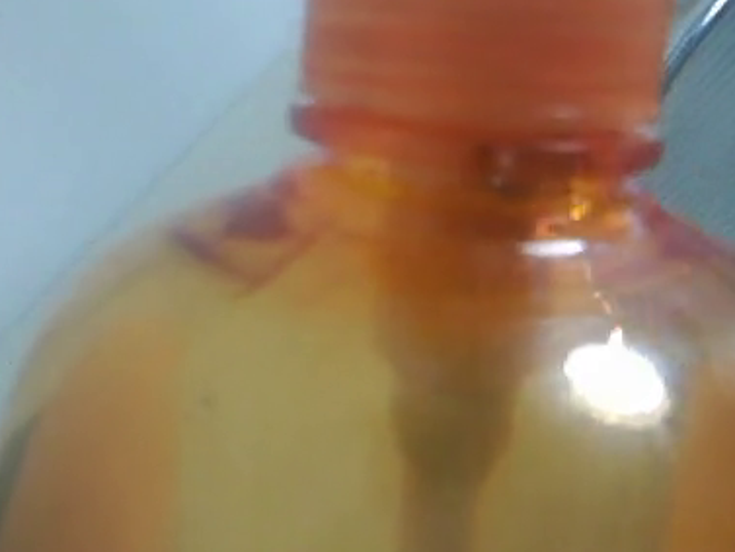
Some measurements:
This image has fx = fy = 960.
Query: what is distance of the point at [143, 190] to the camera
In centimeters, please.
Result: 55.4 centimeters or so.
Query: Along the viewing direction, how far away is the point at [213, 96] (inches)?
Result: The camera is 21.9 inches from the point at [213, 96].
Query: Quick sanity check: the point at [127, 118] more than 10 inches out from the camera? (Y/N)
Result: Y
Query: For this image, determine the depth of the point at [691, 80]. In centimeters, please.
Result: It's 26.2 centimeters away.
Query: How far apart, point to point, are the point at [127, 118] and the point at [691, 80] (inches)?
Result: About 13.8 inches apart.
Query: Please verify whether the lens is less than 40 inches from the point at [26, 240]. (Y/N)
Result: Y
